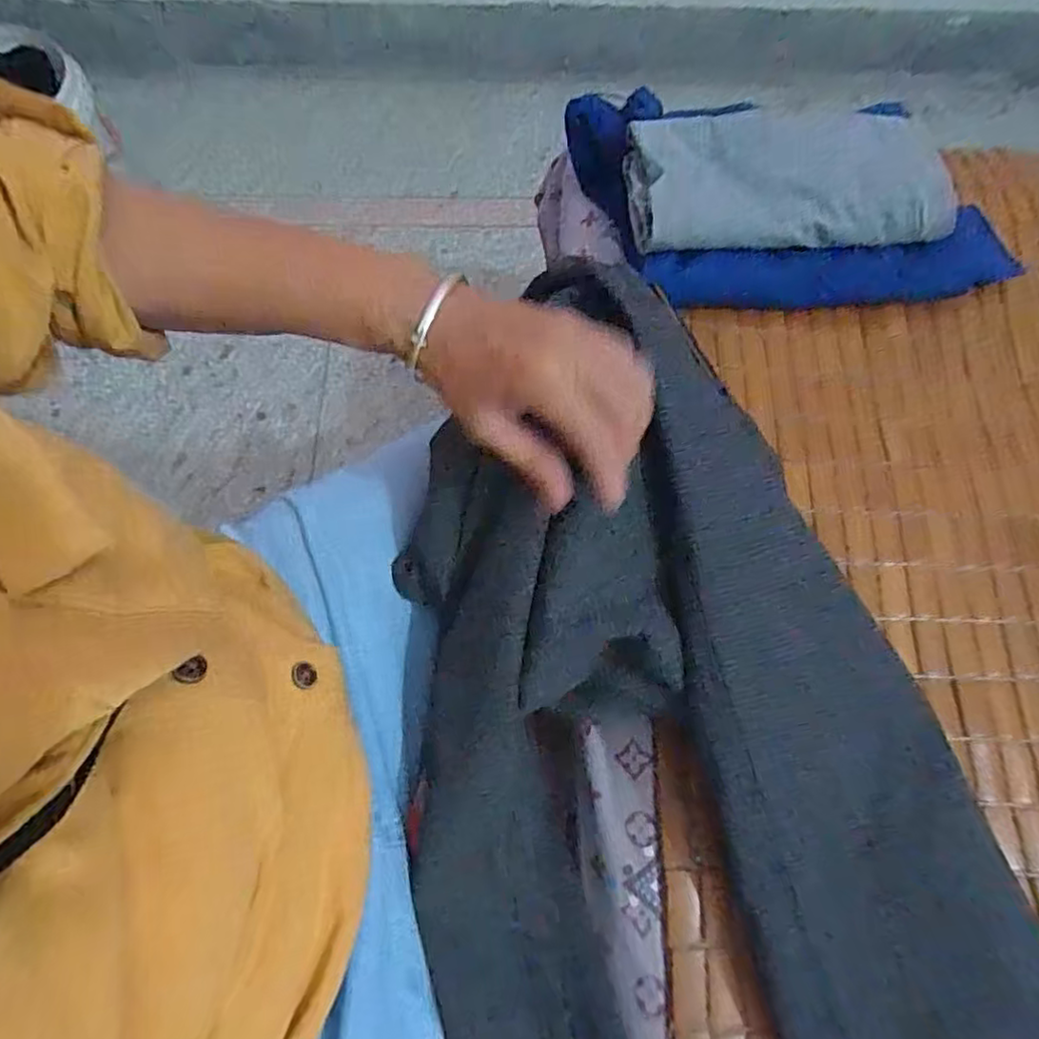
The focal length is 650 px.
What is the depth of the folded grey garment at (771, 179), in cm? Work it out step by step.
Endpoints: (625, 182), (949, 173)
Actual span ≈ 27.3 cm
Span in the image = √((949 - 625)² + (182 - 173)²) = 324 px
Depth = focal length × actual span / span in the image = 650 × 27.3 / 324 = 54.8 cm
